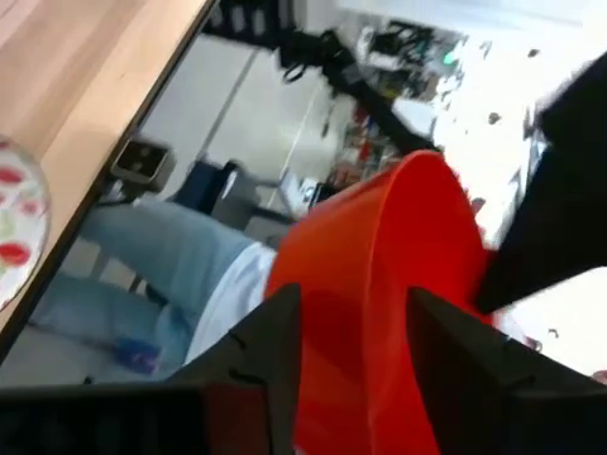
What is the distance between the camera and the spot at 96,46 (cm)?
36.2 centimetres

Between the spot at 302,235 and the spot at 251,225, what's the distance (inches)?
62.3 inches

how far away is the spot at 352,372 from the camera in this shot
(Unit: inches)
3.9 inches

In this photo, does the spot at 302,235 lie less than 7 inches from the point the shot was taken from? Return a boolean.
true

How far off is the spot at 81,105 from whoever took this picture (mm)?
362 millimetres

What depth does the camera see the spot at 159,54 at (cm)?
45.3 centimetres

